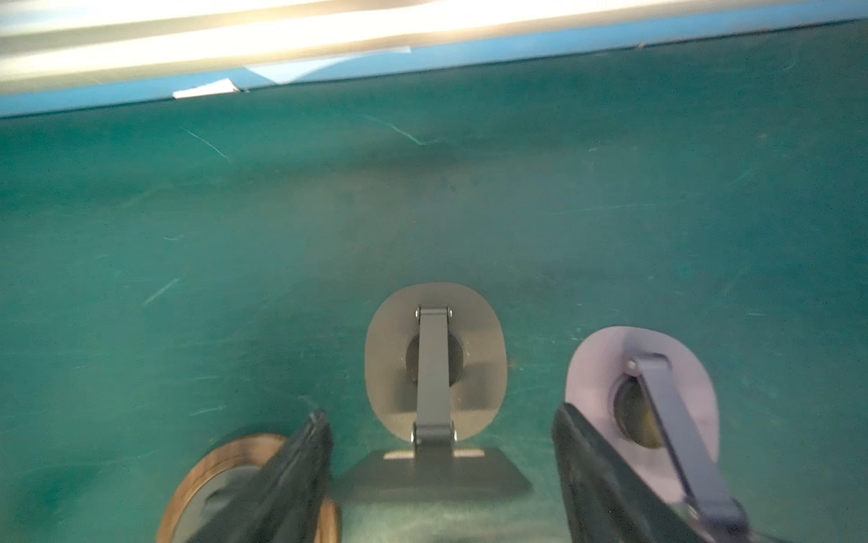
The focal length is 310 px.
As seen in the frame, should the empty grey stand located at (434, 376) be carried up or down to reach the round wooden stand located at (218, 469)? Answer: down
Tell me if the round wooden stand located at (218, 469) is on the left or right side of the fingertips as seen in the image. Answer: left
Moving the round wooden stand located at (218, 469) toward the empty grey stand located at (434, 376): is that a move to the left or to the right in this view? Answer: right
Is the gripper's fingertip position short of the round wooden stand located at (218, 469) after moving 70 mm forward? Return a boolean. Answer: false
